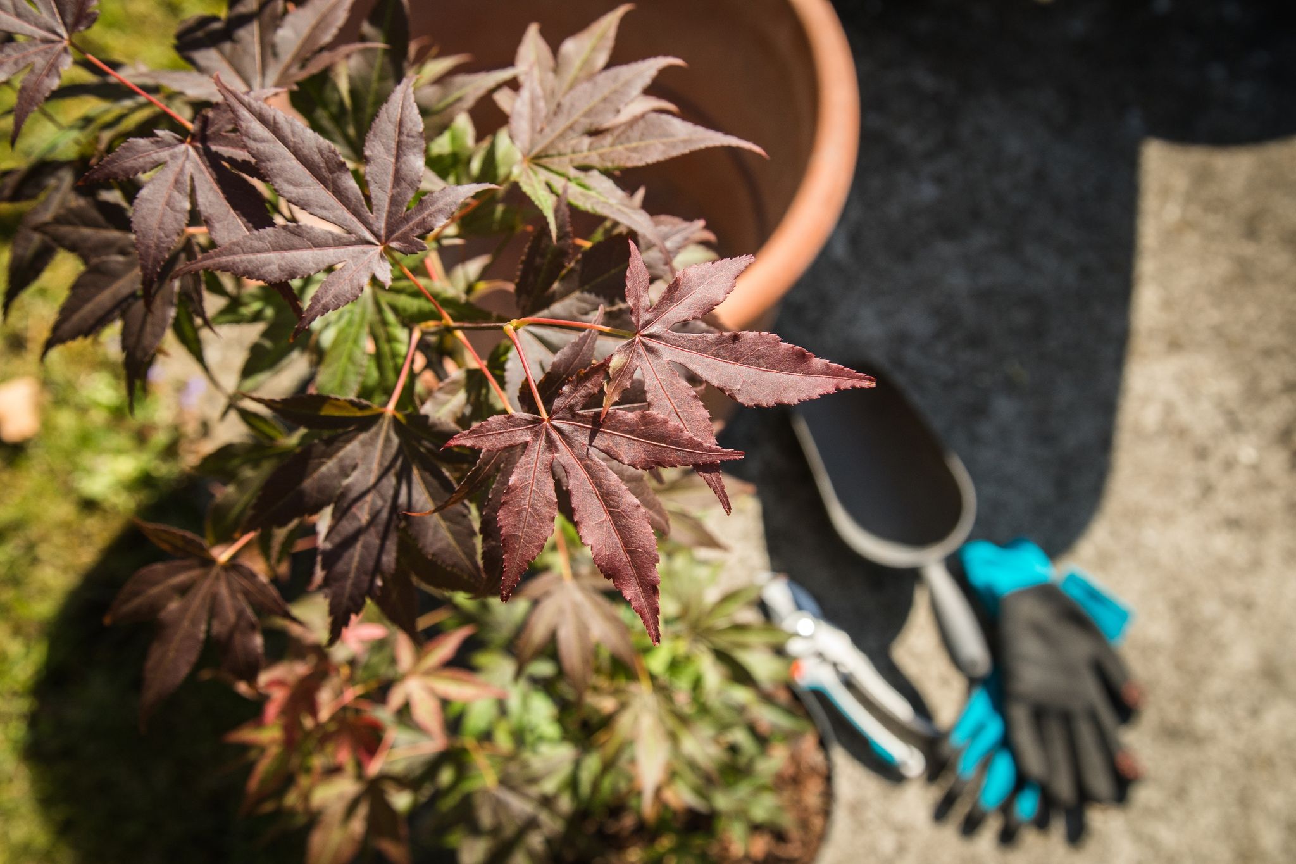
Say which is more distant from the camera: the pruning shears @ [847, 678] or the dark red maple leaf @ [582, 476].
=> The pruning shears.
